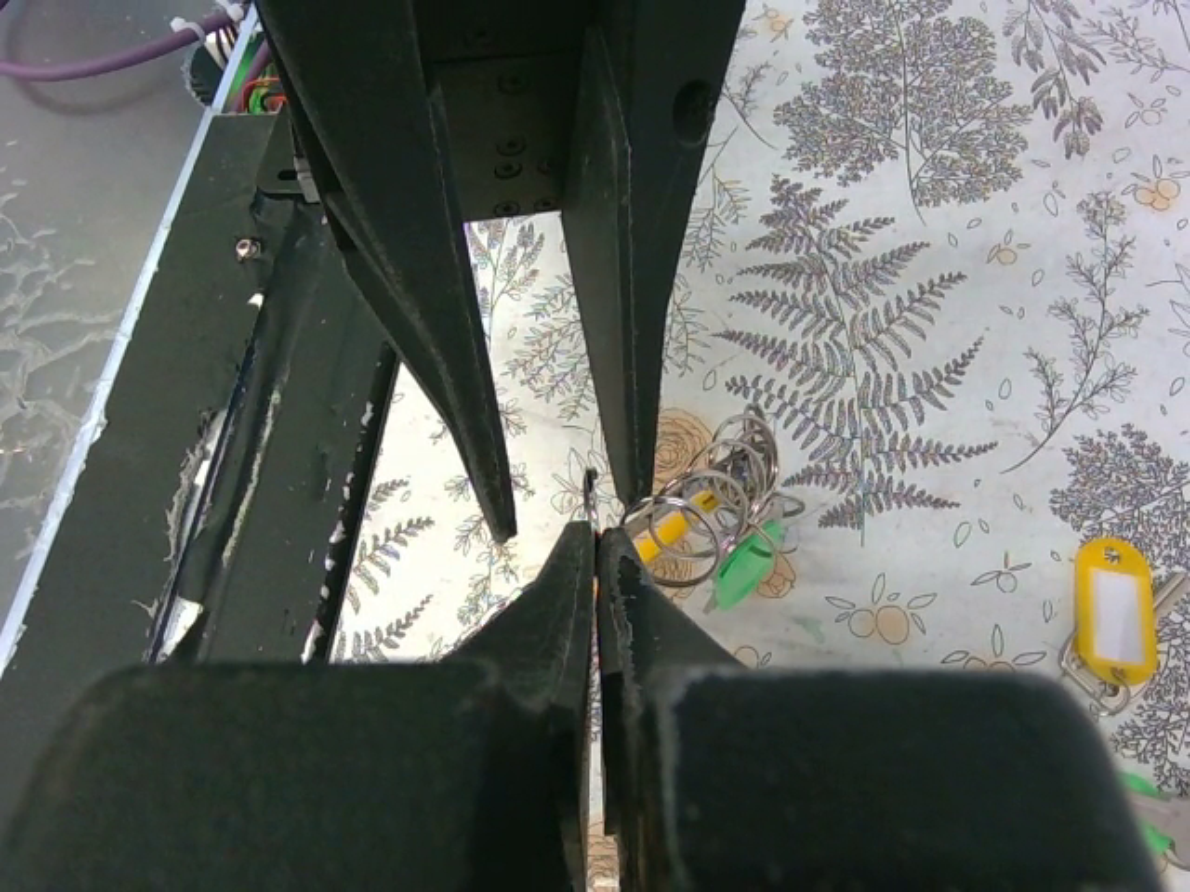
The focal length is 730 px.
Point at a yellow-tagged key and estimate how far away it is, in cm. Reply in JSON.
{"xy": [1112, 580], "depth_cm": 23.7}
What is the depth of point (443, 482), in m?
0.281
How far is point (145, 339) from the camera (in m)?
0.317
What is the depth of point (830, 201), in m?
0.305
